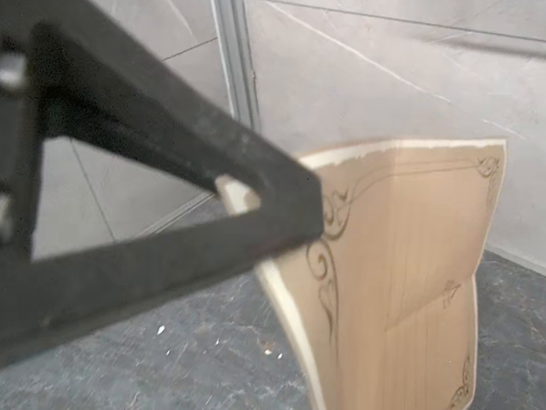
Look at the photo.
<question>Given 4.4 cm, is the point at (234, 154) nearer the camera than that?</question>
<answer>no</answer>
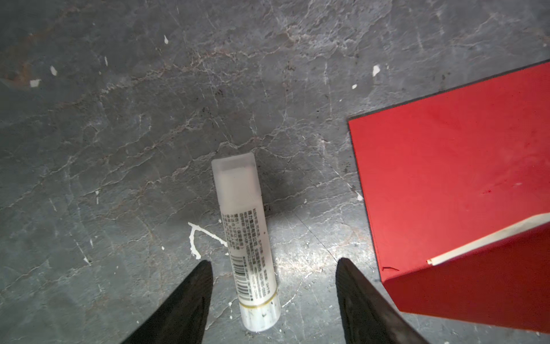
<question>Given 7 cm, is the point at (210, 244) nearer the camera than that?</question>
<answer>no</answer>
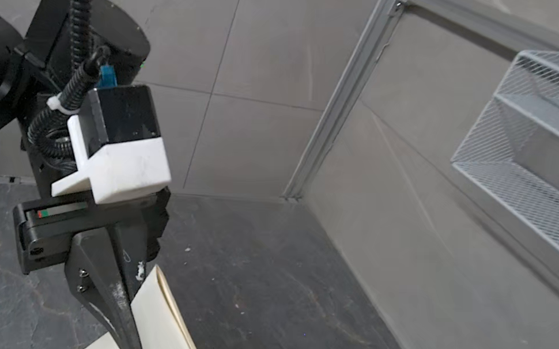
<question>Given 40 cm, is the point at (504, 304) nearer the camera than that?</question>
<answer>no</answer>
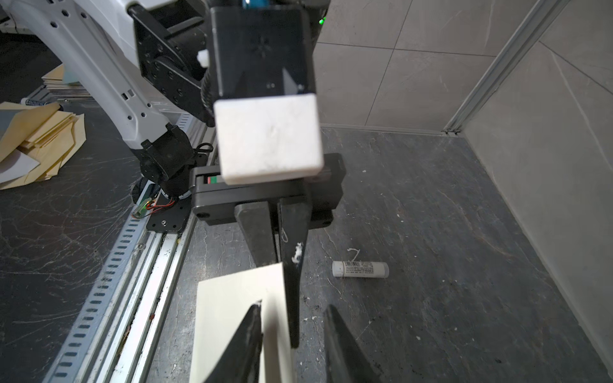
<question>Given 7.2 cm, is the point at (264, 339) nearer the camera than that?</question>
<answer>no</answer>
